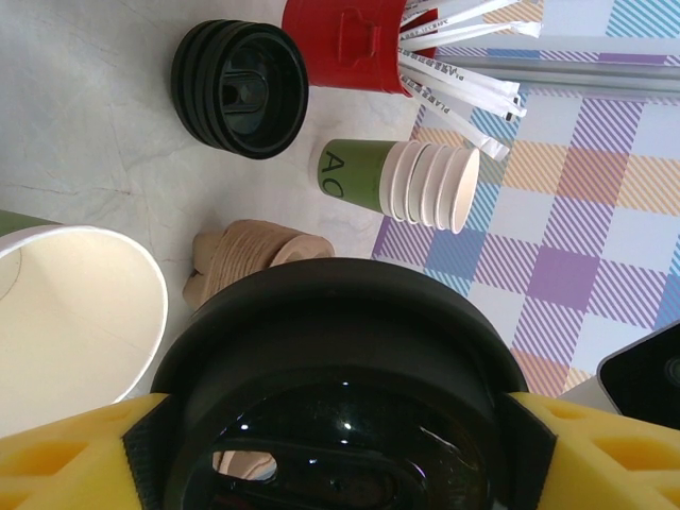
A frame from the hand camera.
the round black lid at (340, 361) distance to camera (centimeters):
7.5
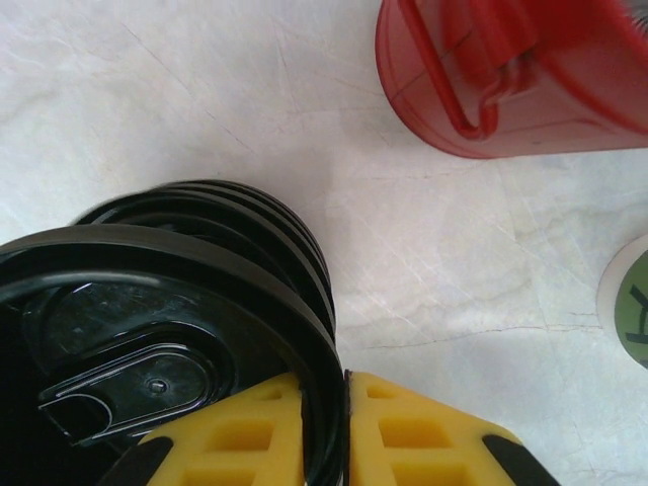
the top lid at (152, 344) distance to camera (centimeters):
9.1
